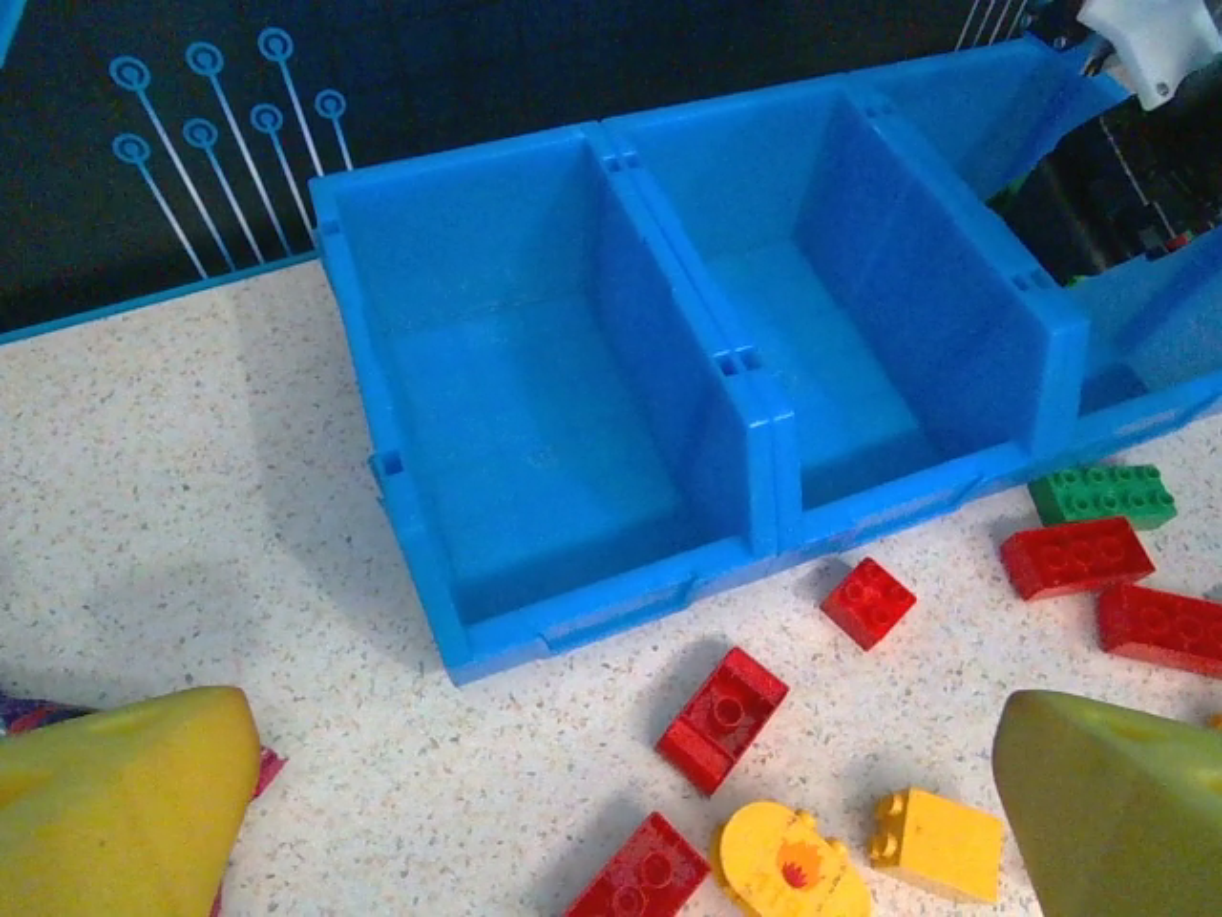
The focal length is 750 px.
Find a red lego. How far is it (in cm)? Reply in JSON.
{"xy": [718, 725], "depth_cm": 32.7}
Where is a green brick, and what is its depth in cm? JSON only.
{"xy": [1075, 495], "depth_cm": 39.4}
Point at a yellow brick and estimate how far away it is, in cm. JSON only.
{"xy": [940, 845], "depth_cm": 29.6}
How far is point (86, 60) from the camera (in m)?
0.369
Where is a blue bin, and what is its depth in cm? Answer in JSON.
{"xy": [575, 449], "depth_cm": 41.8}
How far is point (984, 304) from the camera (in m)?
0.366
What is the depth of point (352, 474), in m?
0.407
